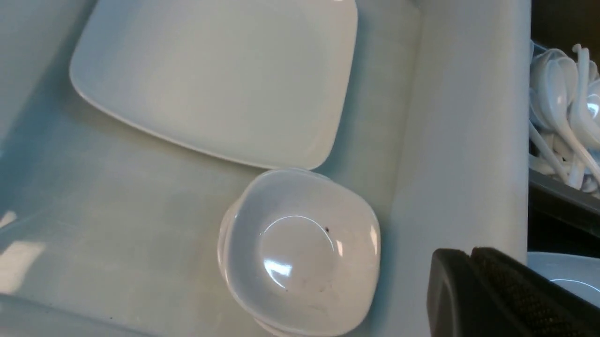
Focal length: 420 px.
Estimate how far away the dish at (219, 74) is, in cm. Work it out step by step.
True size ≈ 24.4 cm
Edge pixels: (73, 84), (347, 84)
Size in the image = 347 − 73 = 274 px
Distance from the camera = focal length × true size ÷ size in the image = 420 × 24.4 ÷ 274 = 37.4 cm
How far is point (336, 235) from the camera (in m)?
0.367
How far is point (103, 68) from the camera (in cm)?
35.2
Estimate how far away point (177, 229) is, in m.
0.344
